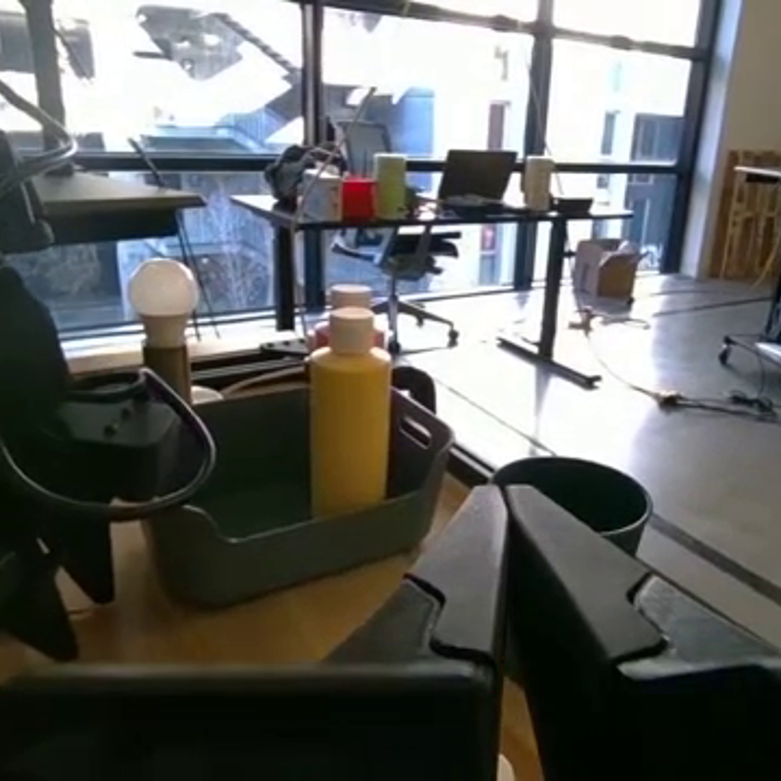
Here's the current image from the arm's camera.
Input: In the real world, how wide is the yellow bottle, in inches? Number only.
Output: 1.9
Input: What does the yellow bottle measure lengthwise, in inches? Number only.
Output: 5.2
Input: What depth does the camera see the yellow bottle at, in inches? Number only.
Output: 16.5
